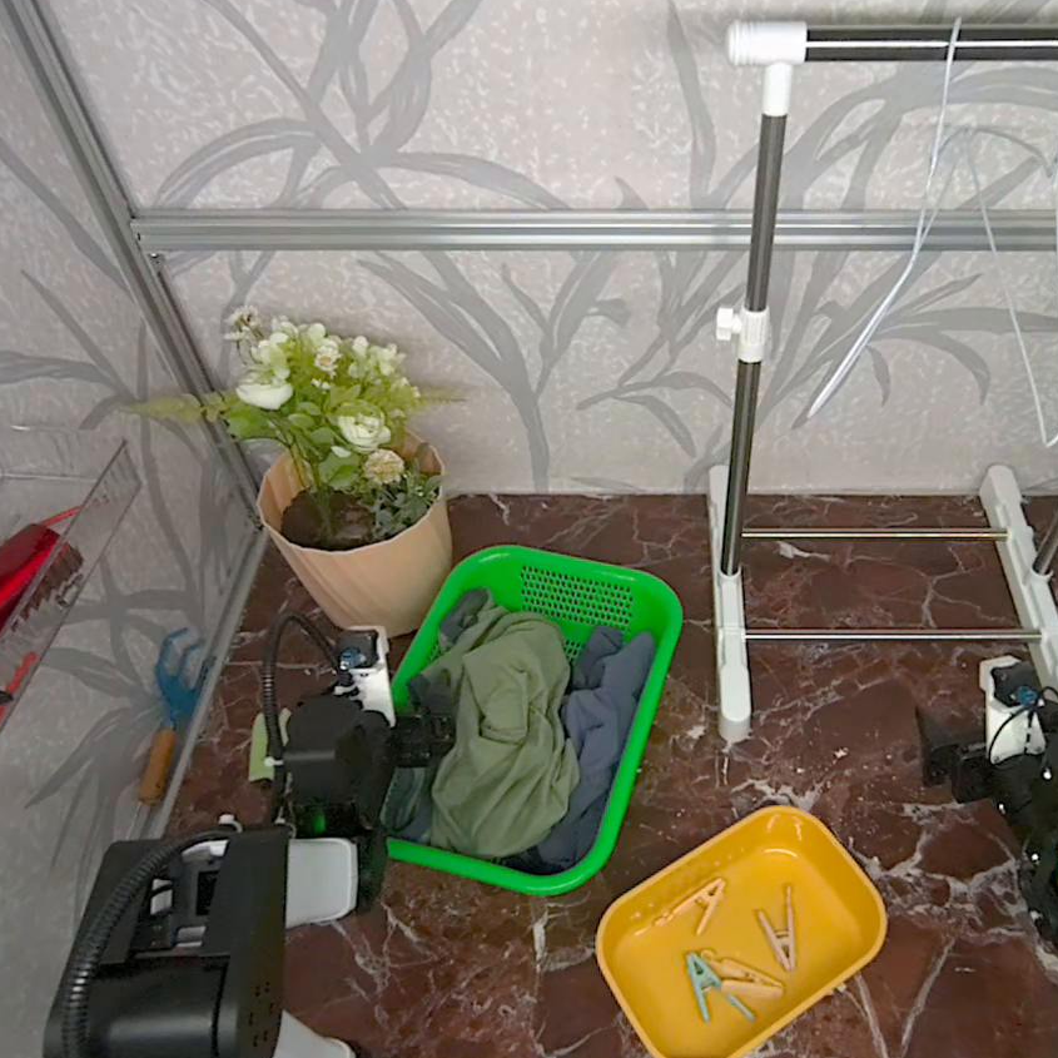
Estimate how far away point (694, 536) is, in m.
1.200
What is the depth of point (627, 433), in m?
1.202
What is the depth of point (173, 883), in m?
0.518
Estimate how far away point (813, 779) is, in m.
0.971
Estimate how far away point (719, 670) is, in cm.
103.2
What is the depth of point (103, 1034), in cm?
44.3
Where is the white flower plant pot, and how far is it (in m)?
(353, 486), 0.995 m
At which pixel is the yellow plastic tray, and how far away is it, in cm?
(744, 925), 86.4 cm
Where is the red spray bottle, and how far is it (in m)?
(0, 591), 0.681 m
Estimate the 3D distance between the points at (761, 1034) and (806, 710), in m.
0.363
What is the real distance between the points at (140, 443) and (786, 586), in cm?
75.9
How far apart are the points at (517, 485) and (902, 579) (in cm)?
52.3
